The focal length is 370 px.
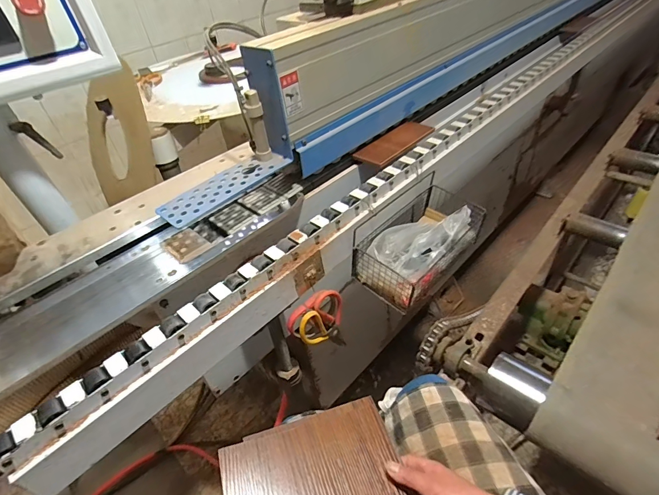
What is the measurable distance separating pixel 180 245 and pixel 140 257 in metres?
0.06

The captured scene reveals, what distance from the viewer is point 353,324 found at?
1276mm

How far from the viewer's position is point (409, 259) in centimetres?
70.5

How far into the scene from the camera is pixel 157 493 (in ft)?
3.85

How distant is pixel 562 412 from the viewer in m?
0.57

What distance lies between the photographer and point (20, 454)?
1.268ft

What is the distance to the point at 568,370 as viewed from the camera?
0.60 m

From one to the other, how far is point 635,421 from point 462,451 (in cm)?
29.5

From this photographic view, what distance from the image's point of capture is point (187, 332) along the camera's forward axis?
48.3cm

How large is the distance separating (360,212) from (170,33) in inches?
88.52

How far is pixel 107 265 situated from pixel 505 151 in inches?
59.26

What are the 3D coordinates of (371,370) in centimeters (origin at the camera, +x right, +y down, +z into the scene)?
(16.6, 48.1, 143.7)

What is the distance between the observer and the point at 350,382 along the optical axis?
1292 mm

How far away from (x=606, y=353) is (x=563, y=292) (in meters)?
0.56

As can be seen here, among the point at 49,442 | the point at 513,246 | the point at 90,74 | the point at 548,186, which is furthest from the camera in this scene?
the point at 548,186

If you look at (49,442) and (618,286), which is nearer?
(49,442)

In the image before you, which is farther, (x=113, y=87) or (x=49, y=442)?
(x=113, y=87)

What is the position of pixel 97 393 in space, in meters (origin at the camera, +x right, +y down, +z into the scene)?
(-0.269, 0.169, 0.427)

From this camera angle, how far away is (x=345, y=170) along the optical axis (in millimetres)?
766

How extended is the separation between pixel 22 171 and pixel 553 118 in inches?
72.91

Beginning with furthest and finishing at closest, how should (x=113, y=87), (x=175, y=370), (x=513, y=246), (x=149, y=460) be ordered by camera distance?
(x=513, y=246) → (x=149, y=460) → (x=113, y=87) → (x=175, y=370)

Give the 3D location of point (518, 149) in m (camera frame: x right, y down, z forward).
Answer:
(0.840, -0.435, 1.639)

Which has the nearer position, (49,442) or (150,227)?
(49,442)
